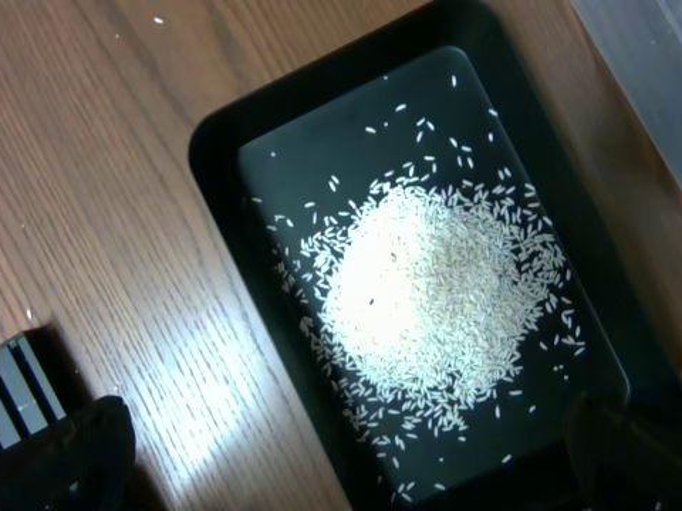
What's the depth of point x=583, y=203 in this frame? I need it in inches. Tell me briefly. Around 10.2 inches.
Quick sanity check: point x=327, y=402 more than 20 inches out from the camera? no
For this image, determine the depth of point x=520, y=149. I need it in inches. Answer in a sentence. That's 10.9 inches.
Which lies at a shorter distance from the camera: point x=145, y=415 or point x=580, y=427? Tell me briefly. Should be point x=580, y=427.
